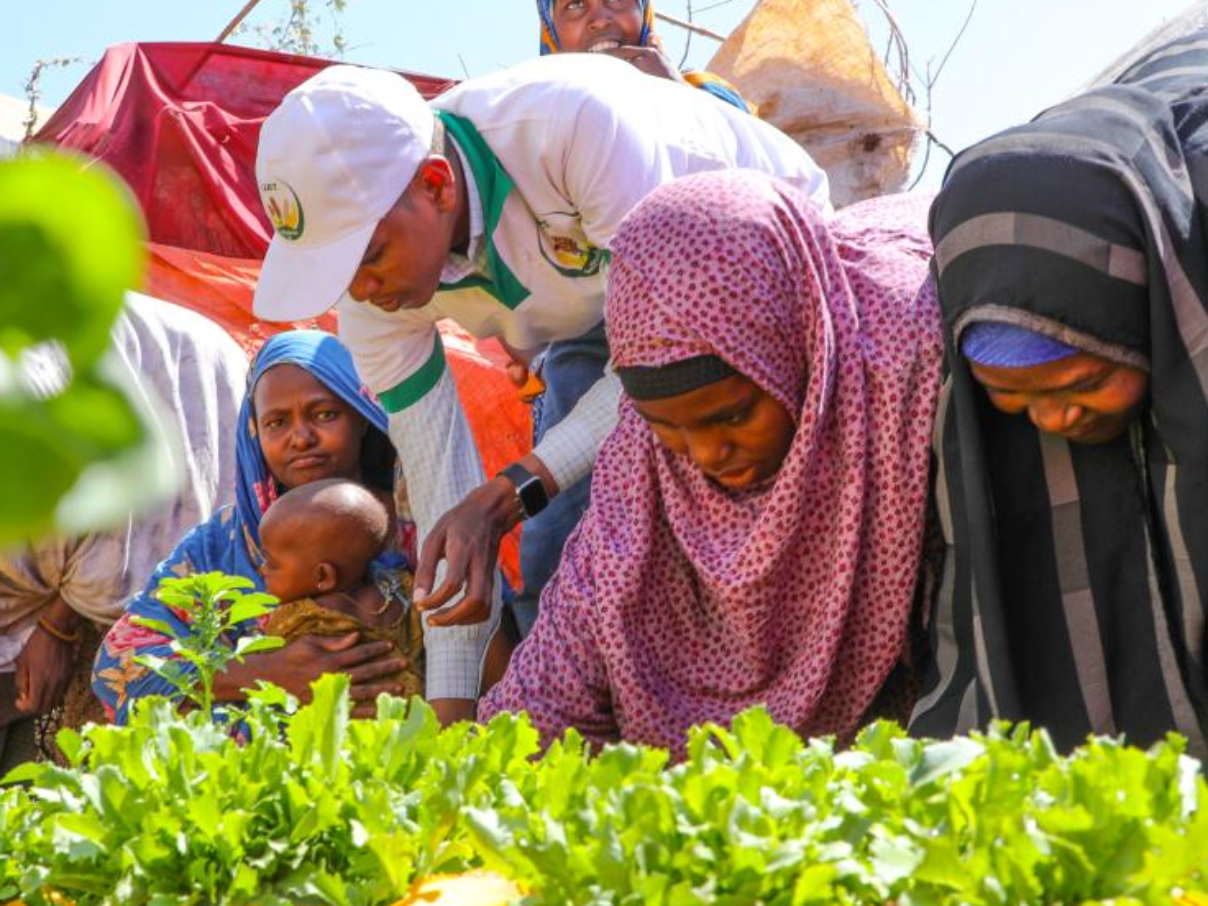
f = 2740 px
Please tell me how long the white baseball cap near column 334, row 181 is. Roughly is fine. Reply in plain English.
Answer: Taking its longest dimension, the white baseball cap near column 334, row 181 measures about 0.3 m.
Which one is closer to the lens, the black headband or the standing woman with teal headscarf near column 614, row 27, in this image? Reply in plain English.
Answer: Of the black headband and the standing woman with teal headscarf near column 614, row 27, the lower depth value goes to the black headband.
Find the true width of the white baseball cap near column 334, row 181. Roughly is fine. Reply in plain English.
Answer: For the white baseball cap near column 334, row 181, the width is 0.2 m.
What's the depth to the man wearing white cap near column 485, row 268? Roughly is fine. Reply in plain English.
Answer: The man wearing white cap near column 485, row 268 has a depth from the camera of 3.4 m.
